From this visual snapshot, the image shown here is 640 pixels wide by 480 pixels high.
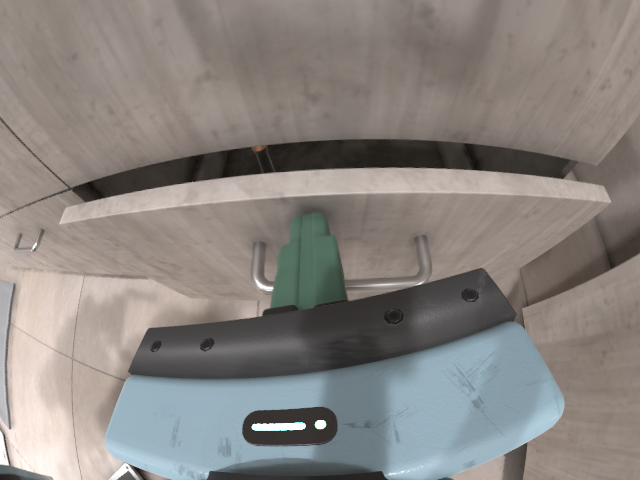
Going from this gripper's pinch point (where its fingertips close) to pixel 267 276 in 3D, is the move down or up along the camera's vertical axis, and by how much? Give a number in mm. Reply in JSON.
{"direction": "down", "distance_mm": 45}

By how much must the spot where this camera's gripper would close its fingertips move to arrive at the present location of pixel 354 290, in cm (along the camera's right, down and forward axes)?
(2.8, 4.0, 1.2)

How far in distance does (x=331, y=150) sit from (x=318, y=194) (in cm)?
36.2

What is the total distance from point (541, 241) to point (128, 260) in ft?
1.426

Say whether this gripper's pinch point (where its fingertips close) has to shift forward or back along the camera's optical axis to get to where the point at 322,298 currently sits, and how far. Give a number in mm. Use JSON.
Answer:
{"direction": "back", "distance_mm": 66}

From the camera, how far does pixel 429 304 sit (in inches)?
2.28

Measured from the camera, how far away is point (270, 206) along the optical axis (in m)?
0.141

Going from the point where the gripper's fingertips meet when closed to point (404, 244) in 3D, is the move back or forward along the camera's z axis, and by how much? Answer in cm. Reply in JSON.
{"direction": "forward", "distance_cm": 3.9}

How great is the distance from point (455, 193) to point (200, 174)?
14.61 inches

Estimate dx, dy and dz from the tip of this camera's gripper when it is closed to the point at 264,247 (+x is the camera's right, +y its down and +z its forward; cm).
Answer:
(-3.5, 1.2, 3.1)

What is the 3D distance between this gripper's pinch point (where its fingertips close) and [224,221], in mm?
56

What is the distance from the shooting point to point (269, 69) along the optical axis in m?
0.099

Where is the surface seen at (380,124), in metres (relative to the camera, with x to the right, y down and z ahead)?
(0.034, -0.065, 0.131)

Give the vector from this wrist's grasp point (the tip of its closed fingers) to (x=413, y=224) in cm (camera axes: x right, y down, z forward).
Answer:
(6.7, -0.3, 0.9)

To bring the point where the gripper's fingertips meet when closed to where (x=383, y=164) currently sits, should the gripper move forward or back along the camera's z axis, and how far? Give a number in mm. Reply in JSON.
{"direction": "forward", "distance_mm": 288}

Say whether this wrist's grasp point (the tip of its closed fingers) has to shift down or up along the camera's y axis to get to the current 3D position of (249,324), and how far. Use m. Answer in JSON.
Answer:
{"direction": "down", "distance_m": 0.030}

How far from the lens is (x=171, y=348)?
63 mm

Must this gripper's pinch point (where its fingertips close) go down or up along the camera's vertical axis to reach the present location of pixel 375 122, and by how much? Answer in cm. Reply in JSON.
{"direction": "up", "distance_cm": 5.9}

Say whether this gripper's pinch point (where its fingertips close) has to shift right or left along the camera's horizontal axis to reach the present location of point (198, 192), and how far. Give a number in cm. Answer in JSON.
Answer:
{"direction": "left", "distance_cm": 6.7}

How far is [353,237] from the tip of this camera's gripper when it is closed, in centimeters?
3.9
